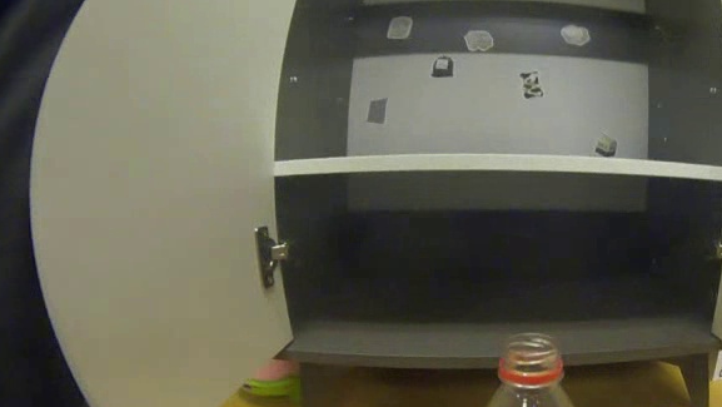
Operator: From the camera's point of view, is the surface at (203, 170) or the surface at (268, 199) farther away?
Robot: The surface at (268, 199).
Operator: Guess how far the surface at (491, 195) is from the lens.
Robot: 56.4 cm.
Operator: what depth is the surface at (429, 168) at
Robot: 33.7 cm.
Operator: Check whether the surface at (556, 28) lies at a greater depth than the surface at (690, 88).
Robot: Yes.
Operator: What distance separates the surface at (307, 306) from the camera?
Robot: 43.6 cm.
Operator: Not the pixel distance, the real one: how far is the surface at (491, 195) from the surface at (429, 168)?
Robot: 26.3 cm.
